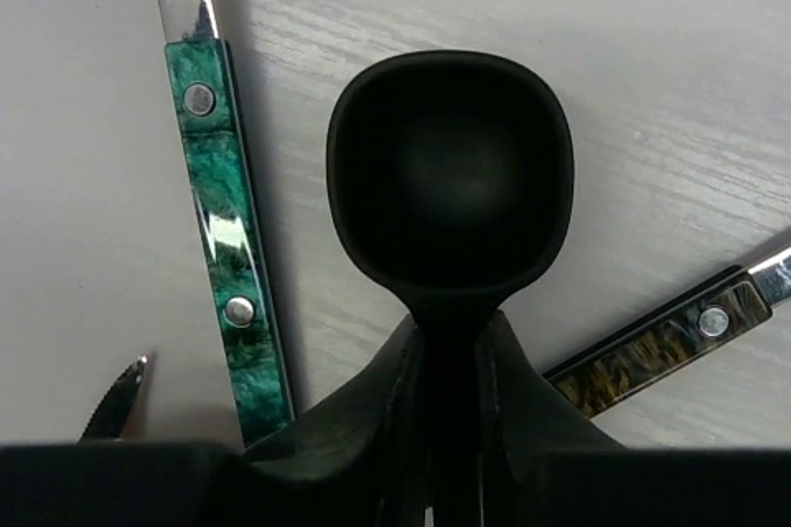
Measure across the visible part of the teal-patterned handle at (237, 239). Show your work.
Real span ≈ 1.2 cm
Endpoints: (202, 245), (258, 236)
Span in pixels = √((258 - 202)² + (245 - 236)²) = 57 px
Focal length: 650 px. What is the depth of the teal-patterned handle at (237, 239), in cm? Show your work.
Depth = focal length × real span / span in pixels = 650 × 1.2 / 57 = 13.7 cm
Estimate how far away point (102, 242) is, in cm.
15.1
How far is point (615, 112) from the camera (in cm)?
14.0
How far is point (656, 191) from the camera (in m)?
0.142
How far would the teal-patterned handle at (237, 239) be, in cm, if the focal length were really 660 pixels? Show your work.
Depth = focal length × real span / span in pixels = 660 × 1.2 / 57 = 13.9 cm
